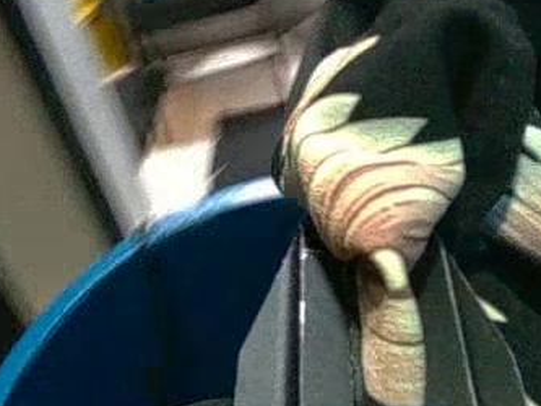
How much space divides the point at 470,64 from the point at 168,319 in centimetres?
32.2

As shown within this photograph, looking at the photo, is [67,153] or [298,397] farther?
[67,153]

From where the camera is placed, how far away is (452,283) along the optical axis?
0.265 ft

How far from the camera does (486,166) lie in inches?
3.65

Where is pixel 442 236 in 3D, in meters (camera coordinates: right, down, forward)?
(0.024, 0.005, 0.093)

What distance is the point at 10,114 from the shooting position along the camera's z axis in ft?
3.137

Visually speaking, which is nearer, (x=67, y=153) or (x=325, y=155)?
(x=325, y=155)

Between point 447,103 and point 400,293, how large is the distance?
2.6 centimetres

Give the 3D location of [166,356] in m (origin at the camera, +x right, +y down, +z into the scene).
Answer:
(-0.060, 0.088, 0.396)

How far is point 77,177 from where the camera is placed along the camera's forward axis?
3.593 ft

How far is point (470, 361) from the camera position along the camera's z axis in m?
0.073

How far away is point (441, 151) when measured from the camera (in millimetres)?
82

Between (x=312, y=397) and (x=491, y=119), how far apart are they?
0.149 feet

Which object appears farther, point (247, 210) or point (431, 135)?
point (247, 210)

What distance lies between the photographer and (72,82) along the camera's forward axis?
1.074 metres

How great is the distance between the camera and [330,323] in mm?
76

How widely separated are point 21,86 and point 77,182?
19.0 cm

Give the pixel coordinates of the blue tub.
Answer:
[142, 362]
